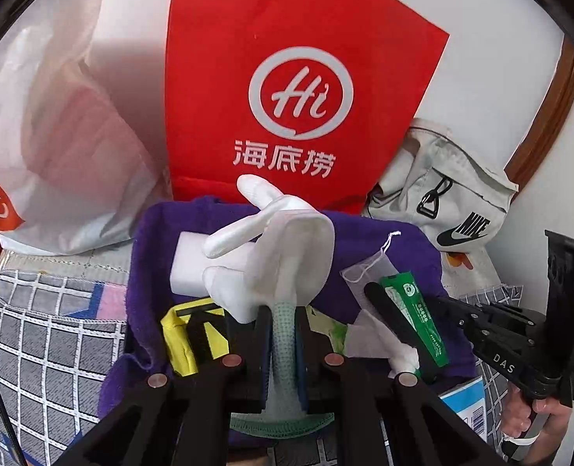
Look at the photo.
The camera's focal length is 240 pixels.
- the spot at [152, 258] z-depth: 7.2 inches
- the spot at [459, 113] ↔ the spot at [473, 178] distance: 6.0 inches
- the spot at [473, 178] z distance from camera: 10.3 inches
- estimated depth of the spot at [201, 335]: 6.0 inches
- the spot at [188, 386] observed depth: 2.5 inches
